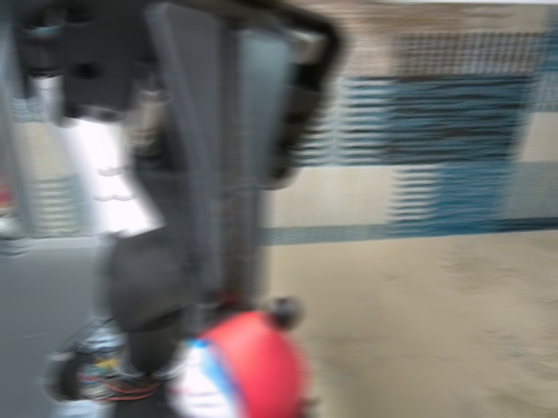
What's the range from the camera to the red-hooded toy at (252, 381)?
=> approximately 3.1 in
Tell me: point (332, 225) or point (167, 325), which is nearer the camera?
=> point (167, 325)
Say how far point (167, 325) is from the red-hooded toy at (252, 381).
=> approximately 12.8 in
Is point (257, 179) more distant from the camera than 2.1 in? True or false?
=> true
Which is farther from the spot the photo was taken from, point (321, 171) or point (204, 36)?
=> point (321, 171)
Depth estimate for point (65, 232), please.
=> approximately 26.1 in
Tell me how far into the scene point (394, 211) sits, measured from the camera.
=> approximately 30.1 in
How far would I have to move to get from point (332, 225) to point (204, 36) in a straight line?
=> approximately 26.0 in
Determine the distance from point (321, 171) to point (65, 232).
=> approximately 18.4 in
